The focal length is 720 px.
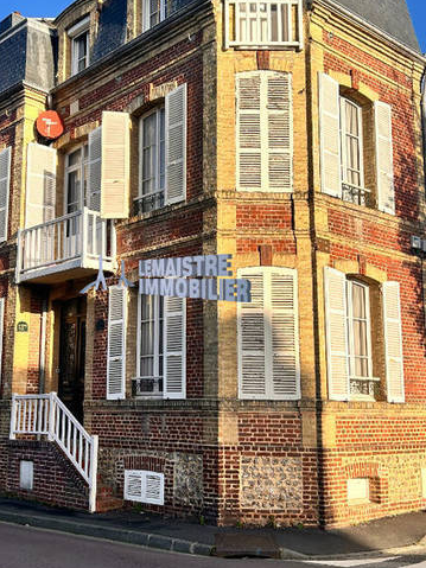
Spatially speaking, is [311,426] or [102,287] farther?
[102,287]

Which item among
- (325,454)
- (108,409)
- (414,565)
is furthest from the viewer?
(108,409)

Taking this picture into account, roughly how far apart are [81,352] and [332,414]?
598 cm

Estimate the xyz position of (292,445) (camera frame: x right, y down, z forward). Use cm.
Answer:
(123, 251, 1137)

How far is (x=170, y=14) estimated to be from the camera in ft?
44.0

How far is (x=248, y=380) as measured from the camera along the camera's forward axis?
1157 cm

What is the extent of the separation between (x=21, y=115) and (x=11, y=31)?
2.73 meters

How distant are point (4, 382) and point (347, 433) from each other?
7.54 meters

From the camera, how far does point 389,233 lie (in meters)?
13.9

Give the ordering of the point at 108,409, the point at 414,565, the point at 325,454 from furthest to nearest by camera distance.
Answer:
the point at 108,409
the point at 325,454
the point at 414,565

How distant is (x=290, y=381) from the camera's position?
1158 cm

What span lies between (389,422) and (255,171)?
498 cm

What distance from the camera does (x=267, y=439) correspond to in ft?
37.4

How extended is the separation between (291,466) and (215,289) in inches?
119

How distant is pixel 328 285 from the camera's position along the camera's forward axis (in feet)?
39.6

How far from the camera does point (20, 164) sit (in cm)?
1589

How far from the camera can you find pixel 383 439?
498 inches

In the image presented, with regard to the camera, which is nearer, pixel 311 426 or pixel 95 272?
pixel 311 426

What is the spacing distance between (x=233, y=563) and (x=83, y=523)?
308 centimetres

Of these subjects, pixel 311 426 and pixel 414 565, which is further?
pixel 311 426

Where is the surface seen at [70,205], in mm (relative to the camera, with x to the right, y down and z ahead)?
(-3187, -1753, 15982)

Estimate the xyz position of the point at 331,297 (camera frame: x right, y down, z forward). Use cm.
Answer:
(196, 22, 1213)

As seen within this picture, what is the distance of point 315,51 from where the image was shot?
503 inches
